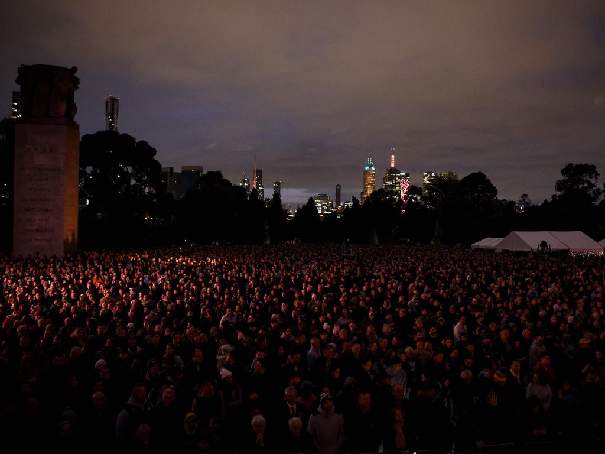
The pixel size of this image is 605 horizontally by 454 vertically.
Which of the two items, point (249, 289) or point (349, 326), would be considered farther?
point (249, 289)

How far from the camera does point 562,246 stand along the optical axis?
2983cm

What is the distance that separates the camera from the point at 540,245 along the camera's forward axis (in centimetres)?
2967

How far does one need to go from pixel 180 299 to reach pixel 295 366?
5797 mm

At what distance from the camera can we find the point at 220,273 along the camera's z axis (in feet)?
57.1

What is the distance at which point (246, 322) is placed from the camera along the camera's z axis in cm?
976

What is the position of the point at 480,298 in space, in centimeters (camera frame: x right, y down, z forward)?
(500, 201, 1226)

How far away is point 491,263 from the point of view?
2242 cm

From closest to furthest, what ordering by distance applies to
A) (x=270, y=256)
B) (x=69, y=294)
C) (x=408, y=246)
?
(x=69, y=294) < (x=270, y=256) < (x=408, y=246)

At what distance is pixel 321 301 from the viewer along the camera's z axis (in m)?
12.2

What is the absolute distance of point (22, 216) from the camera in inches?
949

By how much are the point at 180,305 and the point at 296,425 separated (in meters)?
7.11

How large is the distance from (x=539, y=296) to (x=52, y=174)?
24.6 metres

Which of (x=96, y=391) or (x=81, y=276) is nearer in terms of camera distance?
(x=96, y=391)

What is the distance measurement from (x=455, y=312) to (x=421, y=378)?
17.6ft

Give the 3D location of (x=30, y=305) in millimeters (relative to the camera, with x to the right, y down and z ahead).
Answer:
(-7073, 2035, 11312)

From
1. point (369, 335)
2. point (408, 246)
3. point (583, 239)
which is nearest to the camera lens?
point (369, 335)

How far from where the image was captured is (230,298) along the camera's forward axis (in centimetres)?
1156

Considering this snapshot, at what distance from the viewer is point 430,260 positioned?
2398 cm

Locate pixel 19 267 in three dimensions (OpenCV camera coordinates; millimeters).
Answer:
(-11586, 1655, 17797)

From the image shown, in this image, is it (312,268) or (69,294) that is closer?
(69,294)

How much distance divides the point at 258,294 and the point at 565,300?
27.6 ft

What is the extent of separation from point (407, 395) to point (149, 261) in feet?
56.2
